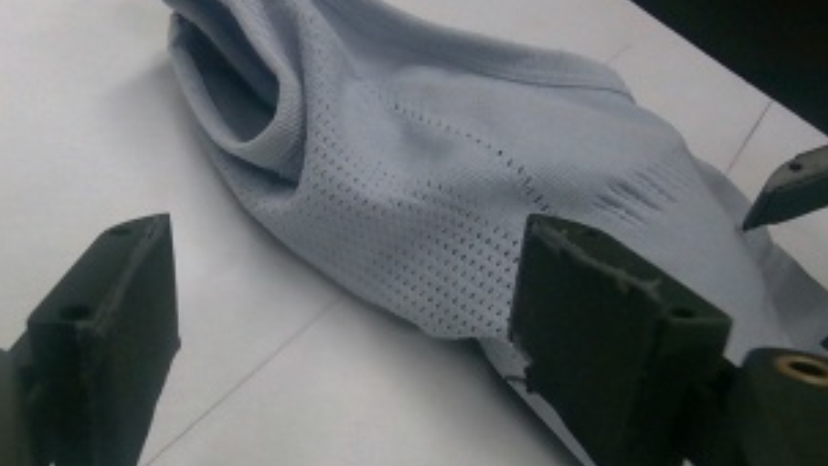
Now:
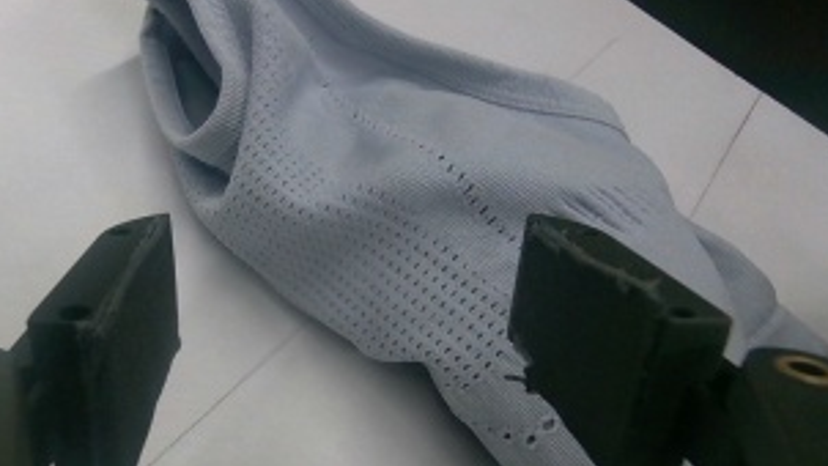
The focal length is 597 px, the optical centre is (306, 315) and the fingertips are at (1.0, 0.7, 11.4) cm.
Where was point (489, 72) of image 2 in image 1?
[509, 53]
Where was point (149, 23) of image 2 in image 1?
[177, 32]
